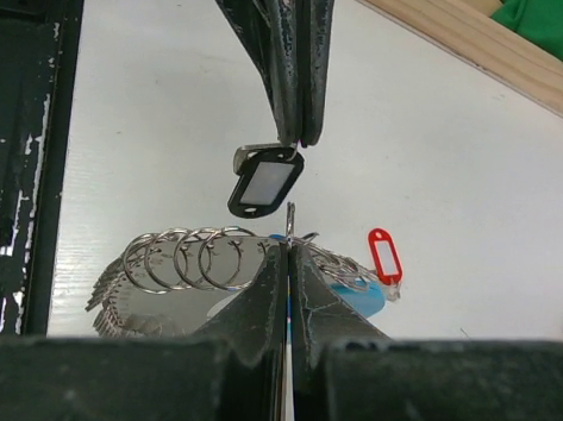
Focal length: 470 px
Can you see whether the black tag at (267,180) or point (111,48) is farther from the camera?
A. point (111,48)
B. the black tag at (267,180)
A. point (111,48)
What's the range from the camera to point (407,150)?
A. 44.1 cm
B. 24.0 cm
A. 44.1 cm
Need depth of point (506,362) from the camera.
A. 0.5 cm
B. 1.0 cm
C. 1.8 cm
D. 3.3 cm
D. 3.3 cm
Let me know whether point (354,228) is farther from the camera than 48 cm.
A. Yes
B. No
B. No
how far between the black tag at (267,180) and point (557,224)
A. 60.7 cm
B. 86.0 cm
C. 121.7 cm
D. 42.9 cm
D. 42.9 cm
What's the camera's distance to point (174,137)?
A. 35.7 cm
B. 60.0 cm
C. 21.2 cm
A. 35.7 cm
